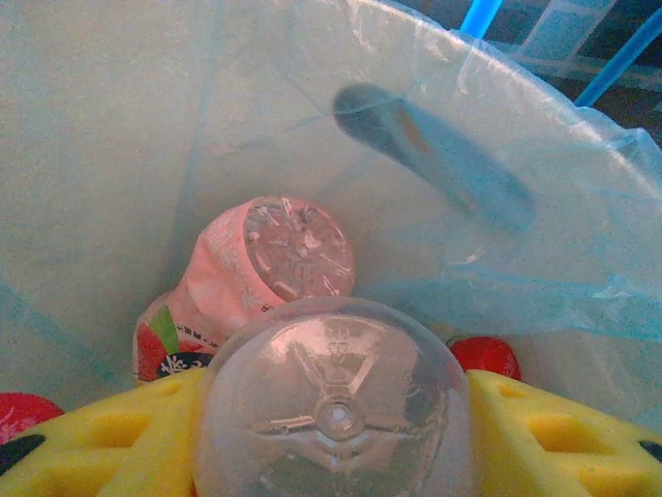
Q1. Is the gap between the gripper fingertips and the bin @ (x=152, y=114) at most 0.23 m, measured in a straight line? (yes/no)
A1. Yes.

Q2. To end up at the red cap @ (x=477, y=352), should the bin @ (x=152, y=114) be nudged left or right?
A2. Right.

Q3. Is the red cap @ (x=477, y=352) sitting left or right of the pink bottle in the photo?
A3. Right.

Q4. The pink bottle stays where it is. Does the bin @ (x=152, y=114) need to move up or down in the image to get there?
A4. Down.

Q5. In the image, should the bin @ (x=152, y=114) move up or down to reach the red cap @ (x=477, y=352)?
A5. Down.

